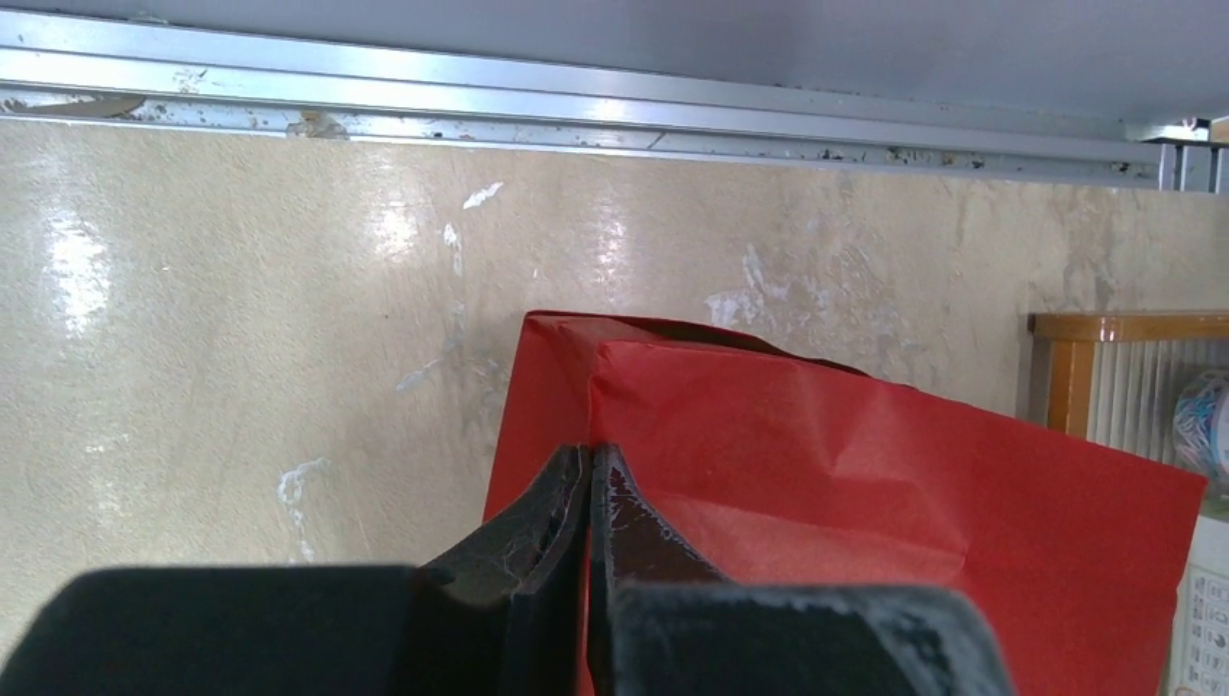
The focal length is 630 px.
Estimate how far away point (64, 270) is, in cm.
17.5
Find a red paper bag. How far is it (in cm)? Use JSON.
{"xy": [829, 477], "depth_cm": 19.8}
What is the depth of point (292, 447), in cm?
19.9
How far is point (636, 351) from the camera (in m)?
0.178
